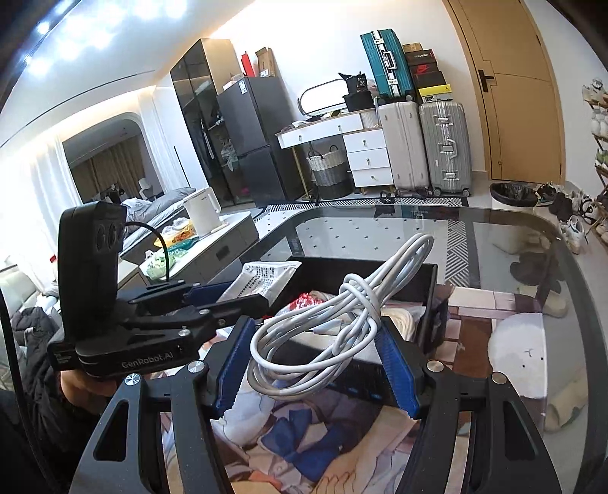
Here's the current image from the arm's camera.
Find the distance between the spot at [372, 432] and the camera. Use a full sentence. In this image, the depth of the spot at [372, 432] is roughly 157 mm.
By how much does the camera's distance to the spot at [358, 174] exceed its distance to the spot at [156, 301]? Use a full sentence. The distance from the camera to the spot at [358, 174] exceeds that to the spot at [156, 301] by 1703 mm.
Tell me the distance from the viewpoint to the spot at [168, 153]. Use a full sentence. The range from the camera to the spot at [168, 153] is 2802 mm.
